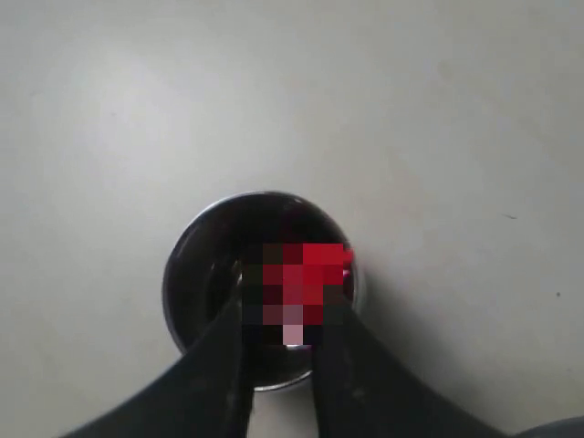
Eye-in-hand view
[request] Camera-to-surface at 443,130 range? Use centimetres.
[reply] 23.5 cm
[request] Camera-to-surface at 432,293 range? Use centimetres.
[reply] 21.3 cm
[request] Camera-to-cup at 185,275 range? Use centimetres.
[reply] 16.7 cm
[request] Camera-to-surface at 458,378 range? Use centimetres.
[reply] 20.1 cm
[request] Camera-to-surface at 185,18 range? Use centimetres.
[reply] 28.2 cm
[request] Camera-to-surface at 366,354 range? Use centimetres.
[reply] 8.4 cm
